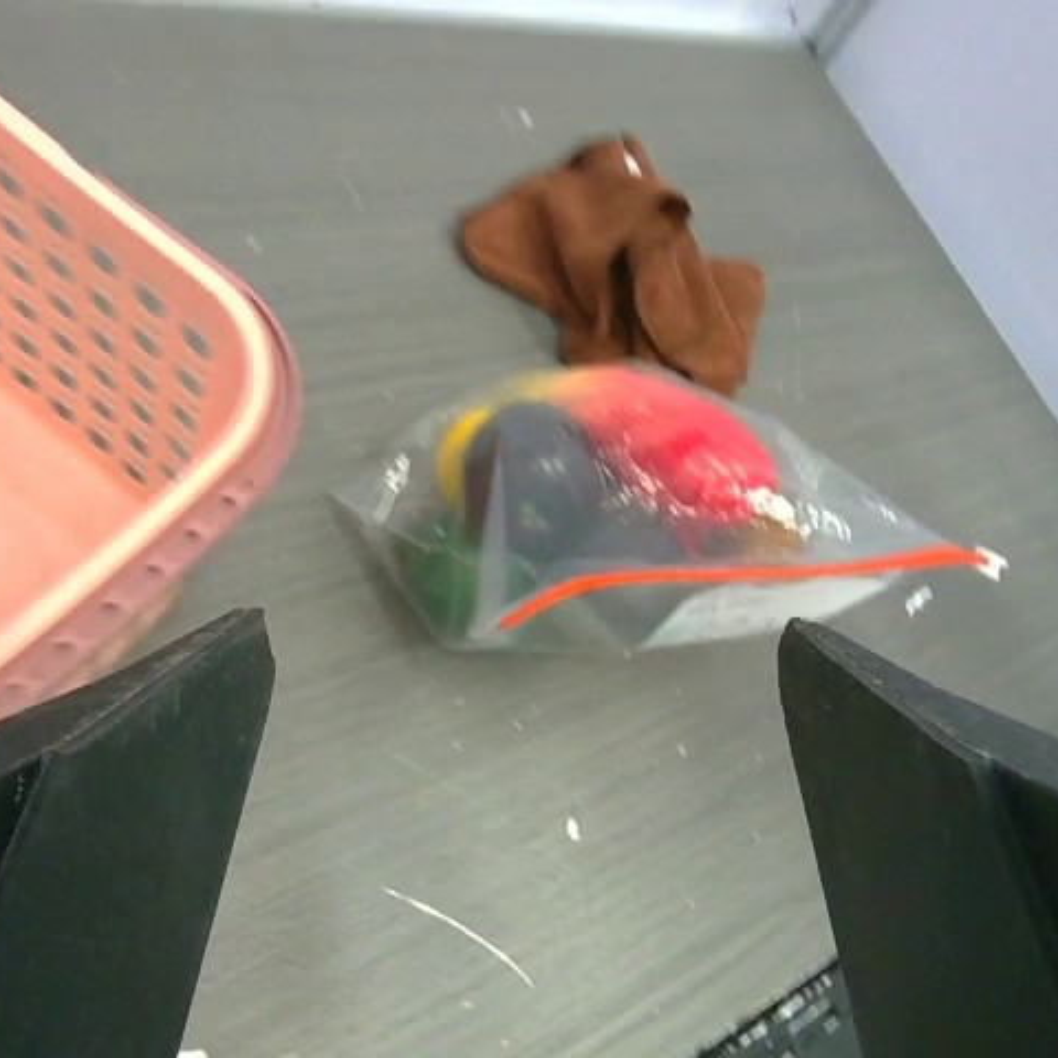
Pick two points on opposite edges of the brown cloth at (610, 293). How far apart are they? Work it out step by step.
Real size ≈ 11.5 cm
Opposite edges: (562, 339), (689, 220)
Size in the image = √((689 − 562)² + (339 − 220)²) = 174 px
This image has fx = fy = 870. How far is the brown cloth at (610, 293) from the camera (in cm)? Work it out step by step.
Depth = focal length × real size ÷ size in the image = 870 × 11.5 ÷ 174 = 57.5 cm
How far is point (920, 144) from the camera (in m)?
0.86
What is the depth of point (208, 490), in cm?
24.4
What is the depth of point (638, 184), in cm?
55.3
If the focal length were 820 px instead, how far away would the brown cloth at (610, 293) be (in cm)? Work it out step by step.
Depth = focal length × real size ÷ size in the image = 820 × 11.5 ÷ 174 = 54.2 cm
